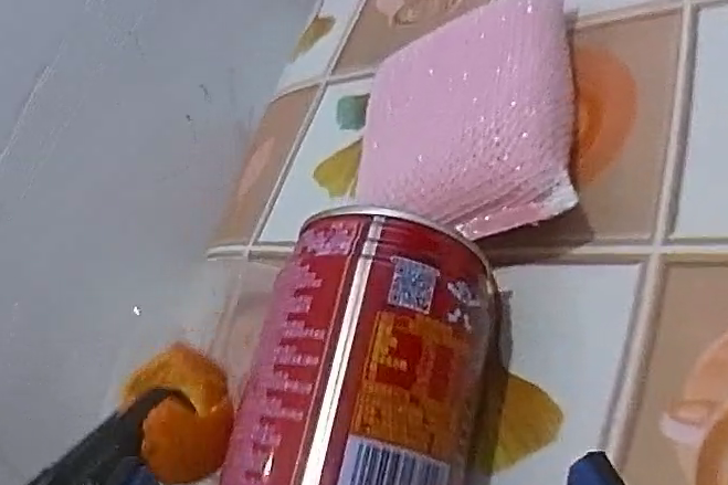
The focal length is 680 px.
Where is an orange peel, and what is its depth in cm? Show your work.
Position in the image: (186, 436)
Edges: (143, 427), (230, 397)
Span in pixels = sqrt((230 - 143)^2 + (427 - 397)^2) = 92 px
True span ≈ 2.6 cm
Depth = focal length * true span / span in pixels = 680 * 2.6 / 92 = 19.2 cm
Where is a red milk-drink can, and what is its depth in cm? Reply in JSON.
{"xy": [358, 411], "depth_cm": 16.4}
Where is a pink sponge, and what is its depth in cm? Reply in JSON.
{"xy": [468, 137], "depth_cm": 22.0}
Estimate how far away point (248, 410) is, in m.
0.180
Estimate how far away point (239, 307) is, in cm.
32.4
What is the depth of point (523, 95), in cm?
21.0
